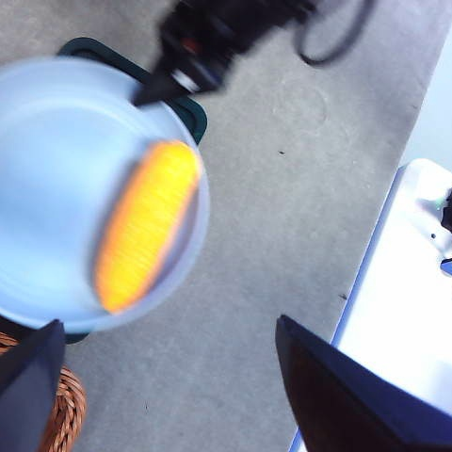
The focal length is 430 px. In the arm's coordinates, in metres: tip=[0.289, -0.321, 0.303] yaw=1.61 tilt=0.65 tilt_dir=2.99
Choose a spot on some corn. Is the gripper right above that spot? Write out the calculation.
Corn: pixel (146, 227)
Spot straight below the gripper: (131, 343)
Offset right in the picture ~ 0.008 m
Offset up in the picture ~ 0.092 m
Picture right, in the arm's axes = (cos(yaw), sin(yaw)) = (cos(1.61), sin(1.61)) = (-0.039, 0.999)
Picture up, in the arm's axes = (-sin(yaw), cos(yaw)) = (-0.999, -0.039)
Move = offset right * picture right + offset up * picture up = 0.008 * (-0.039, 0.999) + 0.092 * (-0.999, -0.039) = (-0.092, 0.004) m
New position = tip + move = (0.289, -0.321) + (-0.092, 0.004) = (0.197, -0.317) m
Distance to move = sqrt((-0.092)**2 + 0.004**2) = 0.092 m
Lined up (within 0.02 m)? 0.092 >= 0.02, so no
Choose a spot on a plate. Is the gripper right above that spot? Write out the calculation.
Plate: pixel (24, 179)
Spot straight below the gripper: (131, 343)
Offset right in the picture ~ -0.095 m
Offset up in the picture ~ 0.135 m
Picture right, in the arm's axes = (cos(yaw), sin(yaw)) = (cos(1.61), sin(1.61)) = (-0.039, 0.999)
Picture up, in the arm's axes = (-sin(yaw), cos(yaw)) = (-0.999, -0.039)
Move = offset right * picture right + offset up * picture up = -0.095 * (-0.039, 0.999) + 0.135 * (-0.999, -0.039) = (-0.131, -0.100) m
New position = tip + move = (0.289, -0.321) + (-0.131, -0.100) = (0.158, -0.421) m
Distance to move = sqrt((-0.131)**2 + (-0.100)**2) = 0.165 m
Lined up (within 0.02 m)? 0.165 >= 0.02, so no
